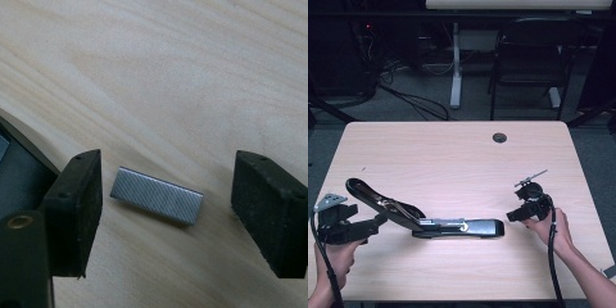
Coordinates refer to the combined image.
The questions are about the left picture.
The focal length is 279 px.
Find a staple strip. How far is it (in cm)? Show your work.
Position in the image: (158, 195)
Endpoints: (115, 181), (198, 210)
Size in pixels = sqrt((198 - 115)**2 + (210 - 181)**2) = 88 px
True size ~ 3.3 cm
Depth = focal length * true size / size in pixels = 279 * 3.3 / 88 = 10.5 cm
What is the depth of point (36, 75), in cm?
13.0
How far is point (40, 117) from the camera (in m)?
0.127
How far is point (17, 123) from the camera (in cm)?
12.8
